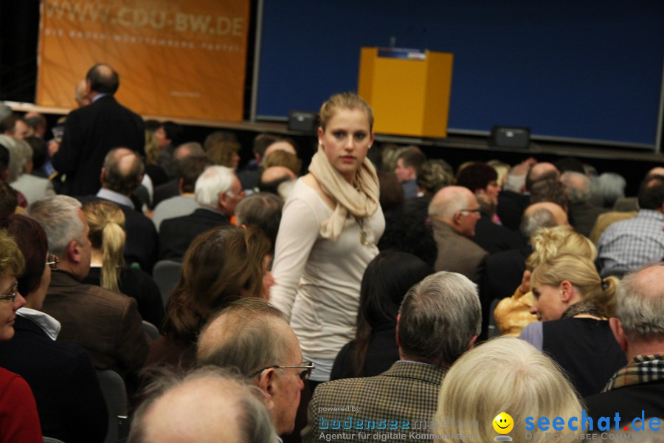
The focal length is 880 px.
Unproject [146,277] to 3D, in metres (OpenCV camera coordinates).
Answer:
(-0.84, 0.25, 3.98)

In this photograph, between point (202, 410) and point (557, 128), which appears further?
point (557, 128)

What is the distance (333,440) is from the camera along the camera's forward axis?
226 cm

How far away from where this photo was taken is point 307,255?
307 centimetres

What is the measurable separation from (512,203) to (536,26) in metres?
7.80

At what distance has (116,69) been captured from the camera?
45.6ft

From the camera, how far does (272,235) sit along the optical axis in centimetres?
412

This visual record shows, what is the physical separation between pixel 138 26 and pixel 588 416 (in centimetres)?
1278

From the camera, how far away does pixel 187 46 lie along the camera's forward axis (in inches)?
552

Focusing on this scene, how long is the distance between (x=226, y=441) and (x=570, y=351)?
2.03 meters

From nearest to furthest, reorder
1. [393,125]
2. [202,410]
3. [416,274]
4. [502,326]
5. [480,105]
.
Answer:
[202,410], [416,274], [502,326], [393,125], [480,105]

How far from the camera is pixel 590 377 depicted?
3.04 meters

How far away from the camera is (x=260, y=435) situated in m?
1.32

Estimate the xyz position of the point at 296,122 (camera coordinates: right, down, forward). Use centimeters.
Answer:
(-50, -139, 1244)

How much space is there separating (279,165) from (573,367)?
12.4 ft

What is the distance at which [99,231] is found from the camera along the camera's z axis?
3.80 metres

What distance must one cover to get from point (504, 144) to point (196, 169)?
6828mm

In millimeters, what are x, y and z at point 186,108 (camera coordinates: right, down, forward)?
(-2332, -1812, 14086)

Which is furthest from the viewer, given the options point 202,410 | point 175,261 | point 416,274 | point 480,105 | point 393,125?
point 480,105

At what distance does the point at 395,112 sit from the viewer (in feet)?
39.8

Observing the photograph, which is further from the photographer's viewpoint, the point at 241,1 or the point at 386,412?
the point at 241,1

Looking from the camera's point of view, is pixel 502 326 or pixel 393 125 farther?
pixel 393 125

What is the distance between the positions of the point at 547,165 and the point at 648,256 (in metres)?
1.89
